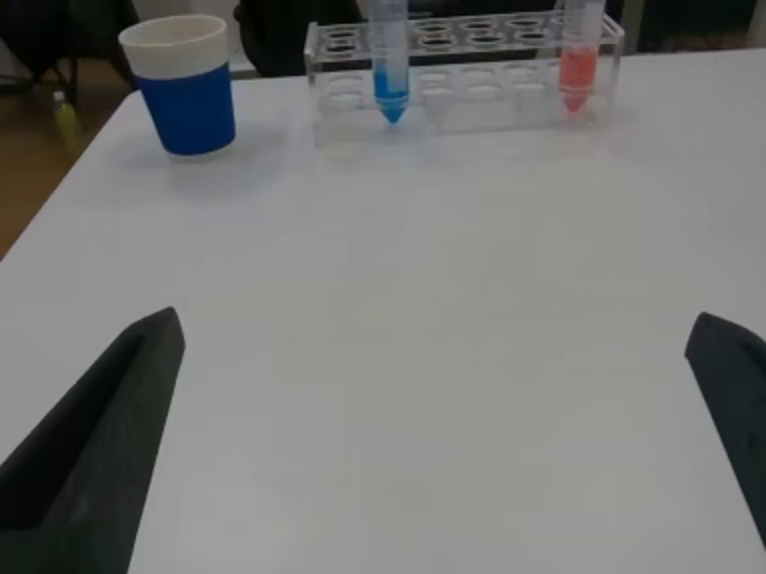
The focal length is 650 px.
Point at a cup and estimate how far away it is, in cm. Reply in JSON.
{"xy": [177, 47], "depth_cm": 44.1}
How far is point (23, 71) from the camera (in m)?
2.713
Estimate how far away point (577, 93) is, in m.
0.503
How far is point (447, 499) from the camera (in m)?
0.264
